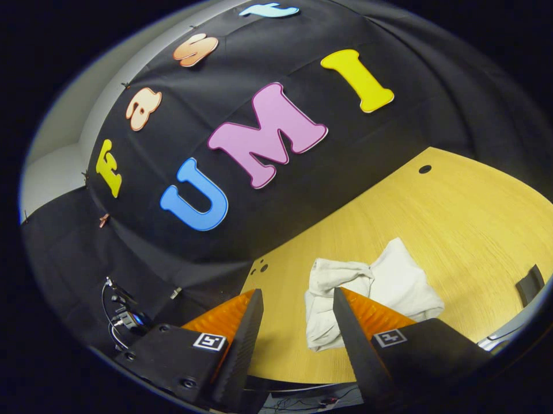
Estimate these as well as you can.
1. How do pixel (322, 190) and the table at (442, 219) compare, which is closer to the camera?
table at (442, 219)
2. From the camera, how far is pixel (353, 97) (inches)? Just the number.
19.9
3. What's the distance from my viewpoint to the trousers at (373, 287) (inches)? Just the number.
12.9
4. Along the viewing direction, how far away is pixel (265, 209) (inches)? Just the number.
30.9
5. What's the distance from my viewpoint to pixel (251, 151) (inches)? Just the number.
25.0
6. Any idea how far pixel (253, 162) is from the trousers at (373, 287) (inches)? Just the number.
23.2
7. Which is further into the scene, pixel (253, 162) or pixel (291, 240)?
pixel (291, 240)
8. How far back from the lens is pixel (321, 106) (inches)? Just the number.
21.1
